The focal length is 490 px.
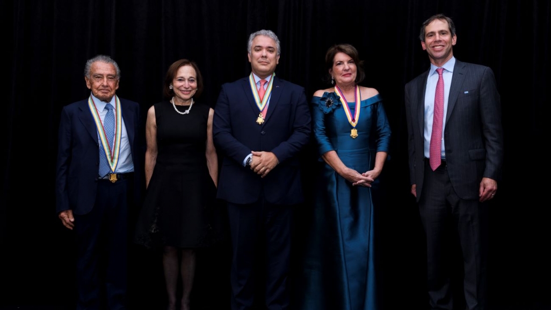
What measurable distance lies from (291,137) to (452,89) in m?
1.00

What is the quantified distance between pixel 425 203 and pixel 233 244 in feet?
3.96

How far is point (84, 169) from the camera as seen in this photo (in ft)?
9.74

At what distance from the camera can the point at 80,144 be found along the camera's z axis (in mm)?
2984

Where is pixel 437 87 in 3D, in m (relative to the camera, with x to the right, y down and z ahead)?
(0.98, -0.40, 2.95)

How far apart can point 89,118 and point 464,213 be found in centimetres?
234

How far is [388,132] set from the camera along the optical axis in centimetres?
308

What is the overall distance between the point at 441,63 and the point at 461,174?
27.5 inches

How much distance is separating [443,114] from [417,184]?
458 millimetres

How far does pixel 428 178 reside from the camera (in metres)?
2.99

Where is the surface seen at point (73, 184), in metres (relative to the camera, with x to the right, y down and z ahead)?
(-1.24, 0.18, 2.99)

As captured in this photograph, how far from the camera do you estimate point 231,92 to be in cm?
303

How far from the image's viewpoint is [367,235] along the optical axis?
298cm

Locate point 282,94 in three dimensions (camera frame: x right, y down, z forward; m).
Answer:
(0.04, -0.37, 3.03)

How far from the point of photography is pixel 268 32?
3100 mm

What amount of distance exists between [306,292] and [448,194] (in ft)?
3.55

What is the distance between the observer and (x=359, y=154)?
3.01 meters

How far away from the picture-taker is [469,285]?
9.47 ft
